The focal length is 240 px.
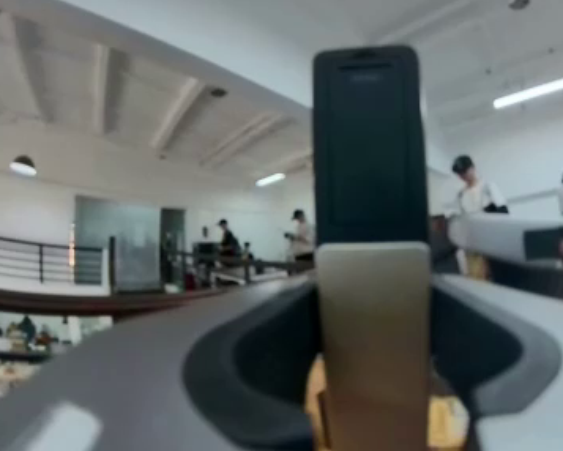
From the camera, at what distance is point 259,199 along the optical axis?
23.755 ft

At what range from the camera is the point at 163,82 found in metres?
3.588

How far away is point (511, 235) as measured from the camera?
96 millimetres

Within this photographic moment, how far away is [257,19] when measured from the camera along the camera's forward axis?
132.3cm

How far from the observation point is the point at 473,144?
3.305 metres

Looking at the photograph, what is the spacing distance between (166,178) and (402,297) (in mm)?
6798

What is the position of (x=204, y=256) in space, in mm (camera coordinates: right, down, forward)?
(-1318, 539, 4372)

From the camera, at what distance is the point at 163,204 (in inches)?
239.47

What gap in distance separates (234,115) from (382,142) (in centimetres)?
494.5

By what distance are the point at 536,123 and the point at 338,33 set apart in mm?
3975

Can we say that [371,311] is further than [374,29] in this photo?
No

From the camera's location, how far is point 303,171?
5.981 metres

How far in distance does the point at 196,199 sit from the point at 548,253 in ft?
22.688

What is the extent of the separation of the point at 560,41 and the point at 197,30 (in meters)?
4.296

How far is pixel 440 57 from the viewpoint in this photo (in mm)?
2127

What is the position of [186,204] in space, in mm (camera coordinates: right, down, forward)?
(-2436, -472, 6420)

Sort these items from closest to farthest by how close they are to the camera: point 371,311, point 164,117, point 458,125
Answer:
point 371,311, point 458,125, point 164,117

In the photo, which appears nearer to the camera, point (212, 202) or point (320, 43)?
point (320, 43)

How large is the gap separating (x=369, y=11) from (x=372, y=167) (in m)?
3.030

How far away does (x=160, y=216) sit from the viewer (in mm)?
6671

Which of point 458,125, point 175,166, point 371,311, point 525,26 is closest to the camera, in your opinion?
point 371,311

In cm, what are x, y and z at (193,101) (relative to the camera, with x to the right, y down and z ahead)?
(-169.1, -206.1, 401.5)

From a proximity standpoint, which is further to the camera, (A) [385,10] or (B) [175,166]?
(B) [175,166]
